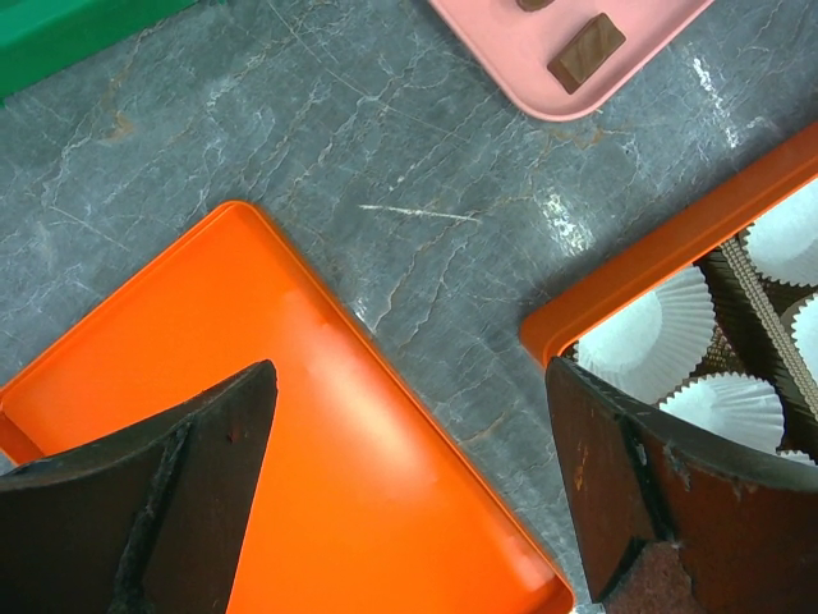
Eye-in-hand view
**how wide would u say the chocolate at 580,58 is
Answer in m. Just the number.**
0.020

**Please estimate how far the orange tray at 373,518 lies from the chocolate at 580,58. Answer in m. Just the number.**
0.287

